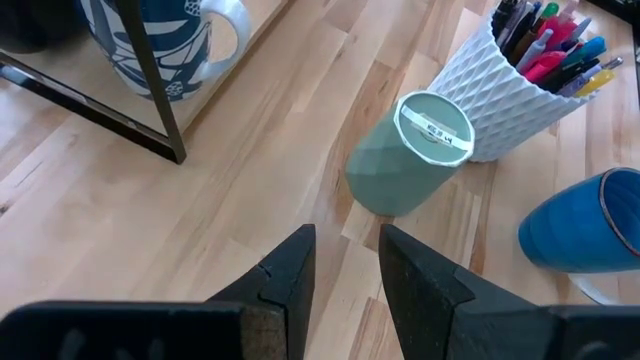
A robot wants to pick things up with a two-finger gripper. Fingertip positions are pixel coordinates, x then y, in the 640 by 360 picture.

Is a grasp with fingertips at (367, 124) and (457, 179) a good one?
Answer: Yes

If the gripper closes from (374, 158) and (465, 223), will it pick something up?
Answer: No

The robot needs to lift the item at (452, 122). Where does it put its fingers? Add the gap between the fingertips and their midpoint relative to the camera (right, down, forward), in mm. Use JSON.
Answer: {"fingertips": [[373, 115], [449, 187]], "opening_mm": 90, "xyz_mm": [77, -28, 281]}

